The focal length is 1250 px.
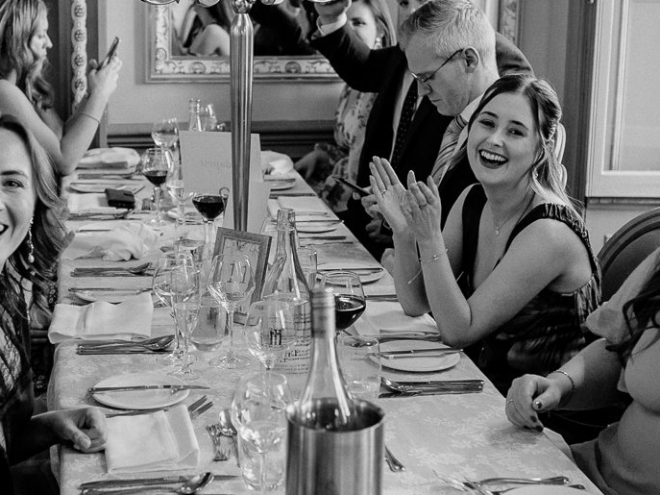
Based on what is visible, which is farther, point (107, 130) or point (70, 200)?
point (107, 130)

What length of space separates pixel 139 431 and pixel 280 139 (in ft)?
11.9

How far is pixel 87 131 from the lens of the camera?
4.19m

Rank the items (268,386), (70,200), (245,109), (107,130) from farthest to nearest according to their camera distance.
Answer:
1. (107,130)
2. (70,200)
3. (245,109)
4. (268,386)

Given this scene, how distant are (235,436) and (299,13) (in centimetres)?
377

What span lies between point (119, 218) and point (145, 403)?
156 centimetres

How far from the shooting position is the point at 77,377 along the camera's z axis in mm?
2184

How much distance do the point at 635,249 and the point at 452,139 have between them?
2.42 ft

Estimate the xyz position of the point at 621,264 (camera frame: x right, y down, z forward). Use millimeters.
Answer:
(631, 37, 2760)

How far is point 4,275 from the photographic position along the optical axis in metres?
2.13

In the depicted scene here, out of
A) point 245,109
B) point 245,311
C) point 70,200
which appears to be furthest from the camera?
point 70,200

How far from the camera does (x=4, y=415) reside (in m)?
2.00

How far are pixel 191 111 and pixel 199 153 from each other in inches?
54.4

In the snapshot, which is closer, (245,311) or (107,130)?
(245,311)

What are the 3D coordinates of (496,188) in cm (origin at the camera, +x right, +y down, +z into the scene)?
(36, -13, 275)

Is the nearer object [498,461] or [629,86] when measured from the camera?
[498,461]

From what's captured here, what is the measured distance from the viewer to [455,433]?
6.50 ft

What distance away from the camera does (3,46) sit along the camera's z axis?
4243mm

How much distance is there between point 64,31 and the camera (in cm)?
501

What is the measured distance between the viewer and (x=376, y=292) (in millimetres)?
2843

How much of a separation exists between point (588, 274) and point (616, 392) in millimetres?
327

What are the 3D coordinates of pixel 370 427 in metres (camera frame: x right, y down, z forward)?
(0.04, 0.20, 1.38)

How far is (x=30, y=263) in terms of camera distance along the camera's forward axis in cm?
239
